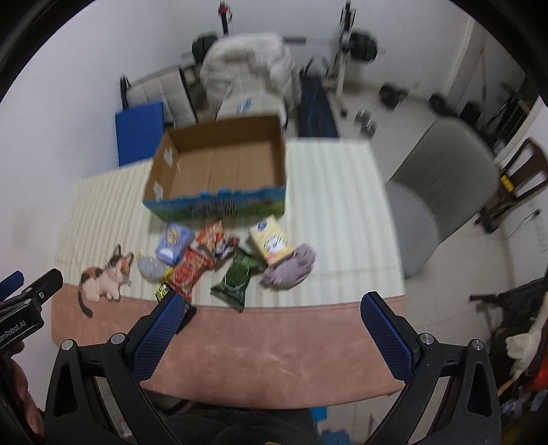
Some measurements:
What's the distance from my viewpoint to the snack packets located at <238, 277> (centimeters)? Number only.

42.4

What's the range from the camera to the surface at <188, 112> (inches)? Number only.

38.8

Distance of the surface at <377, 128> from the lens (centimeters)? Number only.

158.4

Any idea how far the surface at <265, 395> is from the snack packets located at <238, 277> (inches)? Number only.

10.9

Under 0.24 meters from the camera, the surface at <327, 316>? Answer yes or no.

No

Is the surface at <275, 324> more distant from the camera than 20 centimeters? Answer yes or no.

Yes

